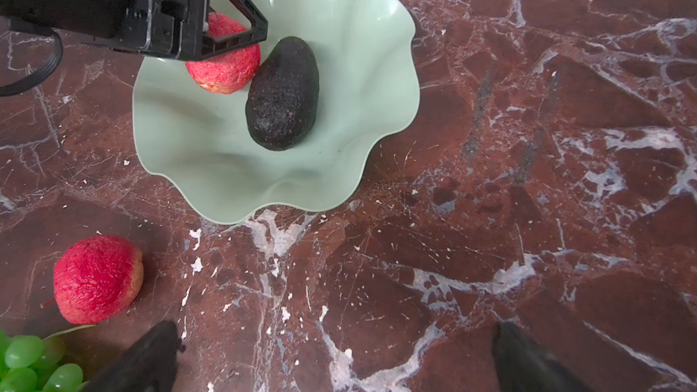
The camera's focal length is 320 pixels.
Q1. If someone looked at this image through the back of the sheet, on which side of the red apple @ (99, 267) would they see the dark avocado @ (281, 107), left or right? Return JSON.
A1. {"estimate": "left"}

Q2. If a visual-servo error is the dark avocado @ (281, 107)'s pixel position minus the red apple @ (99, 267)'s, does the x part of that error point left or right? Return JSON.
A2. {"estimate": "right"}

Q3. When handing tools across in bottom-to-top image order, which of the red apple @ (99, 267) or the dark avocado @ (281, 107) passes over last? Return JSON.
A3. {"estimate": "the dark avocado"}

